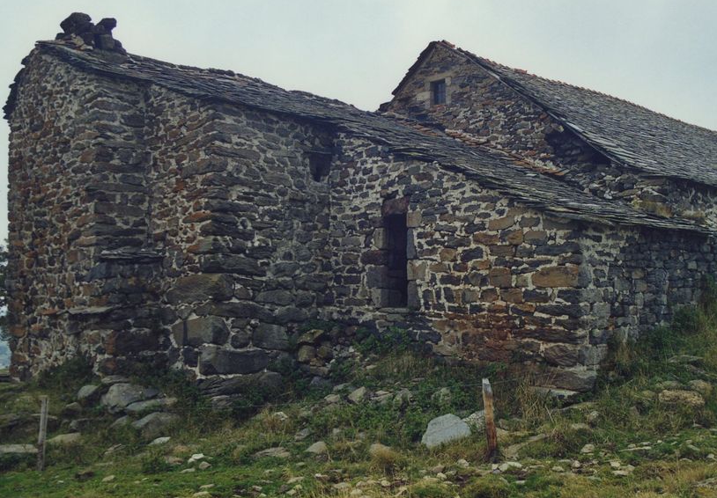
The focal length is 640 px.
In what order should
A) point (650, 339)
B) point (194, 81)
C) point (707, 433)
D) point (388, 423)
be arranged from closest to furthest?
point (707, 433) → point (388, 423) → point (650, 339) → point (194, 81)

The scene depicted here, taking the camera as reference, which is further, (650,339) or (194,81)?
(194,81)

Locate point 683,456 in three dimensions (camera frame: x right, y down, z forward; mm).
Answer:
(3314, 2112, 6407)

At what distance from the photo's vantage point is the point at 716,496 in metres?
5.02

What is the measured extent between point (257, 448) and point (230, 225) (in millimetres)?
3855

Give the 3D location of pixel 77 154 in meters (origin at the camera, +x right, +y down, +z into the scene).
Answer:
(-4.88, -1.65, 11.26)

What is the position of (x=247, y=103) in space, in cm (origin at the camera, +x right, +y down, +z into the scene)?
(-187, -247, 1092)

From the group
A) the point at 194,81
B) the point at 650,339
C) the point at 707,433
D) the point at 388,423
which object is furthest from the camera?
the point at 194,81

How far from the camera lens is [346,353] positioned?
11147 mm

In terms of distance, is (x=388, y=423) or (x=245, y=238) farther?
(x=245, y=238)

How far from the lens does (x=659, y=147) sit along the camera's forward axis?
16.3 meters

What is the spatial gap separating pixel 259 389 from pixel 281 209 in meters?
3.15

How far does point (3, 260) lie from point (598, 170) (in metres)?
18.0

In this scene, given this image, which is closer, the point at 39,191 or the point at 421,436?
the point at 421,436

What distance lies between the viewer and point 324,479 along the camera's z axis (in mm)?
6769

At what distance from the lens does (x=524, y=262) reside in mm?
9244

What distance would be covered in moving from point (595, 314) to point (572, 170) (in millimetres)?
6190

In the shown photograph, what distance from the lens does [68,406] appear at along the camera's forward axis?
378 inches

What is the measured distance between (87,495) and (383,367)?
16.0 feet

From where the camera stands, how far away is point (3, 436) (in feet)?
29.0

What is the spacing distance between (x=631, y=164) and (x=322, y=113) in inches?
256

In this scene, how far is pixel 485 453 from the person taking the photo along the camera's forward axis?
23.0 ft

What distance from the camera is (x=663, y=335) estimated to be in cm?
1004
